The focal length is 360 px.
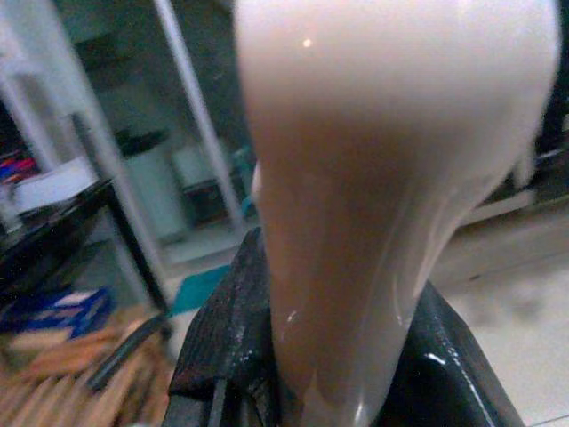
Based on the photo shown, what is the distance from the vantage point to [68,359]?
0.746 metres

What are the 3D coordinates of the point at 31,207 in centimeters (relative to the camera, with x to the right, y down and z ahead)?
(-76.1, -2.6, 106.8)

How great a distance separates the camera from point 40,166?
103.1 cm

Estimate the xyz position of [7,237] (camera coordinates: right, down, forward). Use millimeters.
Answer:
(-700, 51, 898)

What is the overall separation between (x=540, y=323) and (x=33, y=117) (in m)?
1.483

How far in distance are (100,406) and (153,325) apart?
195 millimetres

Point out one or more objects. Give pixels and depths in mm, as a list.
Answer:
- broom handle (373, 179): 52 mm

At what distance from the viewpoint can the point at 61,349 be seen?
78.4 centimetres

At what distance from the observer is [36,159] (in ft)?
3.340

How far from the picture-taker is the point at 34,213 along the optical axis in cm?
103.8

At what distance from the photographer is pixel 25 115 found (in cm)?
95.2

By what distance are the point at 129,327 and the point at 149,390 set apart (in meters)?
0.176

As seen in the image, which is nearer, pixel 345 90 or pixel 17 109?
pixel 345 90

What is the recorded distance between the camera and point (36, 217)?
1001 mm

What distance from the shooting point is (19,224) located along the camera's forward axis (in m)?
0.966

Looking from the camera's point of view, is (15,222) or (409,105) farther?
(15,222)

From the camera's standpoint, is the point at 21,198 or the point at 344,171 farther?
the point at 21,198
